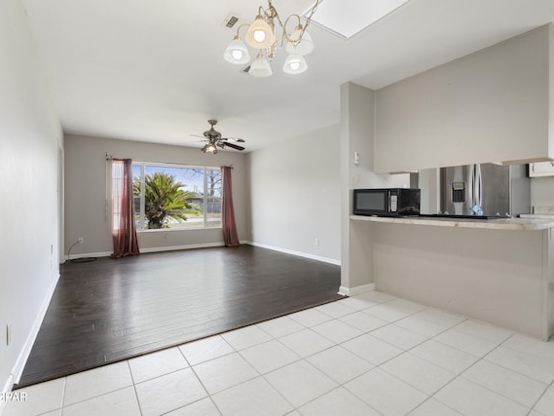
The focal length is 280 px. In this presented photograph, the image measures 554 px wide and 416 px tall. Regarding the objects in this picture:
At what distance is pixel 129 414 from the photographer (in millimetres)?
1490

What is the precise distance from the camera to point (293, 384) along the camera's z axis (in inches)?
69.5

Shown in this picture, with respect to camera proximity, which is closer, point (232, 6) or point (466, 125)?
point (232, 6)

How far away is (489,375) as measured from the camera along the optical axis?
74.0 inches

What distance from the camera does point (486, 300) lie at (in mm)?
2704

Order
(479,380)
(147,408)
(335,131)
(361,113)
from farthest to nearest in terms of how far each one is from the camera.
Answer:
(335,131) > (361,113) > (479,380) > (147,408)

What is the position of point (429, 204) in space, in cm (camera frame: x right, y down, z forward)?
(174, -4, 324)

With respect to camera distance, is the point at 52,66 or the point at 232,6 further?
the point at 52,66

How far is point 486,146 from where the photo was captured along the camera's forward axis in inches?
106

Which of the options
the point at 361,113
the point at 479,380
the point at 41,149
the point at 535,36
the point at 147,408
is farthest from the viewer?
the point at 361,113

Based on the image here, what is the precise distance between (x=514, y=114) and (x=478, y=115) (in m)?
0.28

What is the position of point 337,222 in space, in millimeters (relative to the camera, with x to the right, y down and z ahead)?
(1103, 268, 5157)

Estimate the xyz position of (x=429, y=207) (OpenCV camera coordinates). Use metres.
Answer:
(1.74, -0.01, 3.24)

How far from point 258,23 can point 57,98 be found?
3.63 metres

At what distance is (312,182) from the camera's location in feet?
18.8

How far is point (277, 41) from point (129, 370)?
279cm

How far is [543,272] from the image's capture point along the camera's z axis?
2.39 meters

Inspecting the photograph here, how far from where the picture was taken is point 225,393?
167 centimetres

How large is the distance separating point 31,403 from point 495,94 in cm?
417

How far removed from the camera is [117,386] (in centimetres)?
172

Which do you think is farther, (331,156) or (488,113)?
(331,156)

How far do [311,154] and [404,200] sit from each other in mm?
2991

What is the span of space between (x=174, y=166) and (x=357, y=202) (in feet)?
16.7
